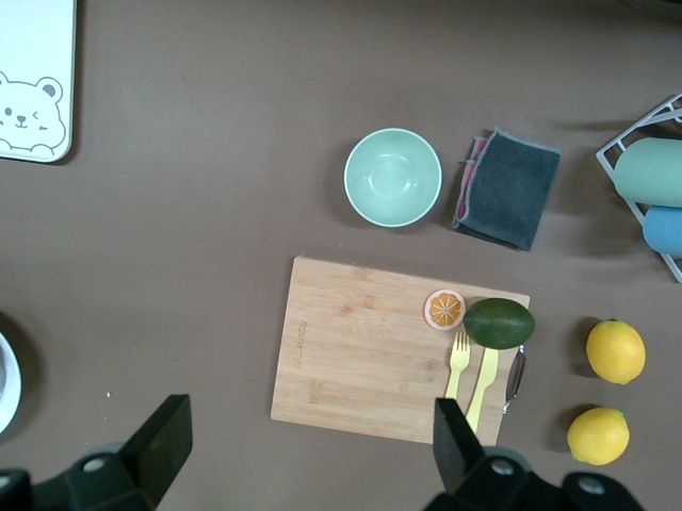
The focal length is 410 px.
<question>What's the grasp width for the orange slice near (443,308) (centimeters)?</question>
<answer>5.5 cm</answer>
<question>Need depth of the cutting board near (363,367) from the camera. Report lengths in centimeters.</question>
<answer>57.9 cm</answer>
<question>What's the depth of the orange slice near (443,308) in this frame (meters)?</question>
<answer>0.563 m</answer>
